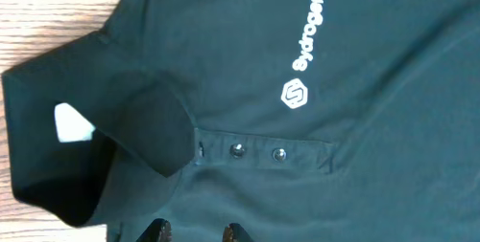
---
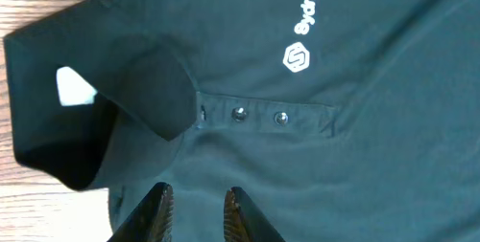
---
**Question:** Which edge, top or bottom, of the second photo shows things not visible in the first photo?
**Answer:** Bottom.

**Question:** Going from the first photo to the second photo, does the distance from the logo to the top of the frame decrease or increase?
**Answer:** Decrease.

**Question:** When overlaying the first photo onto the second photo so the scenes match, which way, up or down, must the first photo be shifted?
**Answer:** Up.

